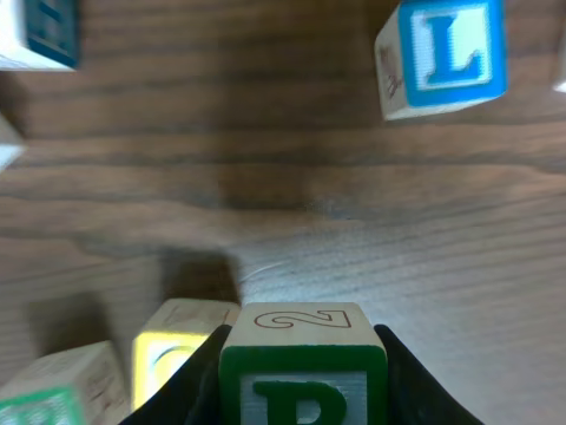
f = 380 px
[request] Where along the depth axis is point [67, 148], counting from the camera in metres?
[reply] About 0.141 m from the camera.
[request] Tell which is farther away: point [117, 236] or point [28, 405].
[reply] Point [117, 236] lies farther out.
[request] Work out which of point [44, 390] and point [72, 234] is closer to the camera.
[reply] I'd say point [44, 390].
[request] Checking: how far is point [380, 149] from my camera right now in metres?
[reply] Depth: 0.140 m.
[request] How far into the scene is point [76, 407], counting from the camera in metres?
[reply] The camera is 0.122 m from point [76, 407].
